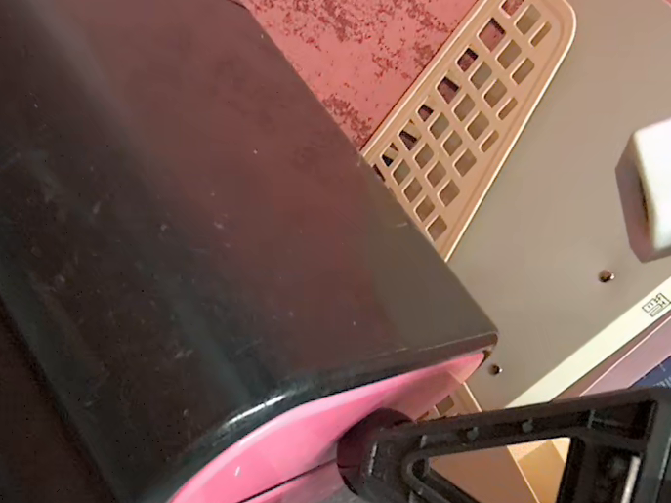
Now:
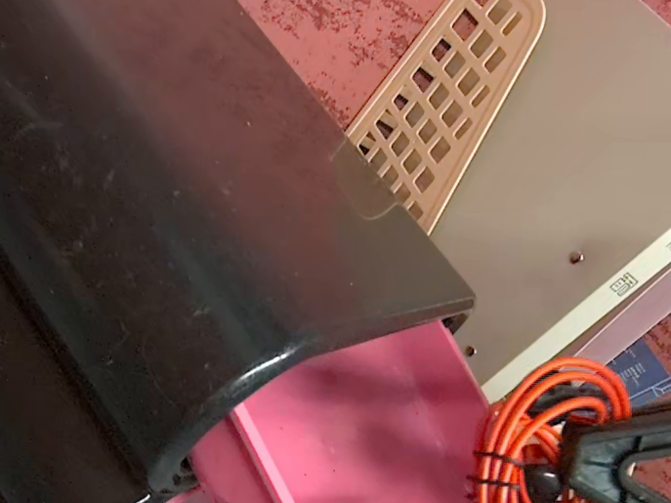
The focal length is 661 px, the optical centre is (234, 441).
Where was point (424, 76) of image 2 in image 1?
[449, 86]
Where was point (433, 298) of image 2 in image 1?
[448, 335]
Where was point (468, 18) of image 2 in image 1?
[495, 27]
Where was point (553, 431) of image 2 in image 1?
moved
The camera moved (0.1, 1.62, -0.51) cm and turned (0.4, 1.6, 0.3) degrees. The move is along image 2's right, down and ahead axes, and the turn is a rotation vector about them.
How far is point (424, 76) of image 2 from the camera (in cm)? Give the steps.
In image 1: (449, 86)
Lens distortion: small, but non-square pixels can throw off triangulation
Depth ~ 51.9 cm
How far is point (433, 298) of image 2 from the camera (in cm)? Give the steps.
In image 1: (448, 335)
Lens distortion: small, but non-square pixels can throw off triangulation
Depth ~ 23.8 cm
